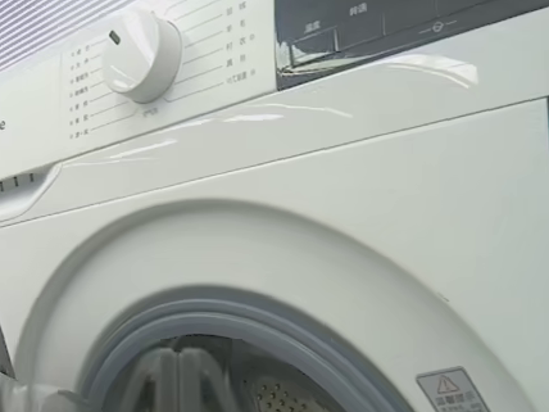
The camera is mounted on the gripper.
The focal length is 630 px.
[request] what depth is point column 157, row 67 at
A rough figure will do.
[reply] about 41 cm
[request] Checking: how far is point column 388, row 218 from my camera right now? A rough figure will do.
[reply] about 34 cm
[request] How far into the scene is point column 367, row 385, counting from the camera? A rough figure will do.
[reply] about 37 cm
